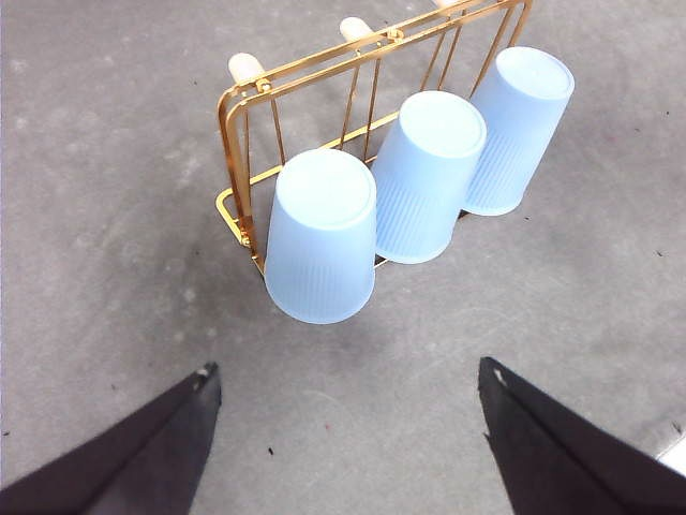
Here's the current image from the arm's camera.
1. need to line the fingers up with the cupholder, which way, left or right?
left
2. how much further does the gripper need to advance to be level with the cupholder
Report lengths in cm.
20.2
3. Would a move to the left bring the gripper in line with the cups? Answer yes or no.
yes
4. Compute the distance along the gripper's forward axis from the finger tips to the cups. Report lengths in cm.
13.4
